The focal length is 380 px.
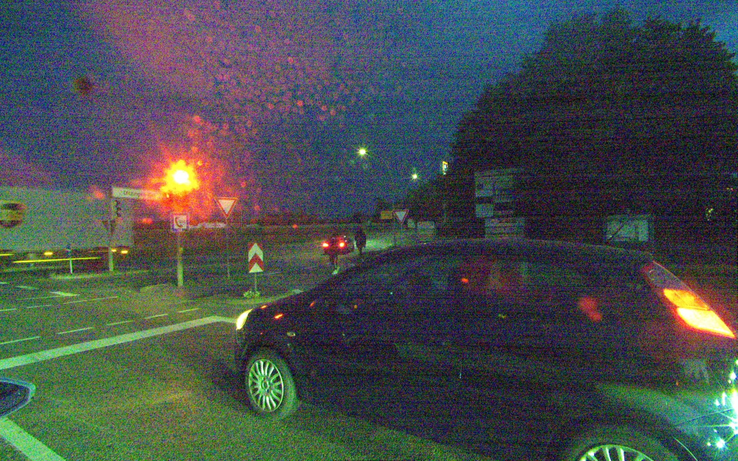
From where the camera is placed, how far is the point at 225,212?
1362 centimetres

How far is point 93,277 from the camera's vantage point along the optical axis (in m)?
15.2

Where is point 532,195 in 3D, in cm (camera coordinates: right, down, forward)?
(918, -230, 2131)

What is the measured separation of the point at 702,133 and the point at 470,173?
12.8 metres

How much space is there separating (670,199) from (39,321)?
23638 millimetres

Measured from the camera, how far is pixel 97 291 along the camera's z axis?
446 inches

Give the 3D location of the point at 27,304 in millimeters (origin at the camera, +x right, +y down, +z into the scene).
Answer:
(-8214, 1546, 9048)

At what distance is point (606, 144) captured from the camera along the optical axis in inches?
757

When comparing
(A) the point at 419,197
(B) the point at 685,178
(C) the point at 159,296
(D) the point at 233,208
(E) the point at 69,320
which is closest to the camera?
(E) the point at 69,320

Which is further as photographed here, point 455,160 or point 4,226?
point 455,160

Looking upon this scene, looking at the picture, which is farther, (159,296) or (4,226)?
(4,226)

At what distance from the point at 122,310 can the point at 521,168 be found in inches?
887

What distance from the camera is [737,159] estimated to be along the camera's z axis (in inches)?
660

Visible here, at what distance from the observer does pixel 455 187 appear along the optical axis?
2777 cm

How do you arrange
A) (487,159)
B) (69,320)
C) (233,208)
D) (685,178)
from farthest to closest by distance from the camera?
1. (487,159)
2. (685,178)
3. (233,208)
4. (69,320)

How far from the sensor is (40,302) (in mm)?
9372

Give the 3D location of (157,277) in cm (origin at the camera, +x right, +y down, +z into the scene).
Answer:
(-857, 156, 1529)

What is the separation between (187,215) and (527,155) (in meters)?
20.7

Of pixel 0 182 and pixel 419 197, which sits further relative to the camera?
pixel 419 197

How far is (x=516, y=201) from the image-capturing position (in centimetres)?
2435

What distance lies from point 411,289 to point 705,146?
2015 cm

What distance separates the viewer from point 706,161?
18054mm

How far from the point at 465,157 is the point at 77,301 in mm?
22884
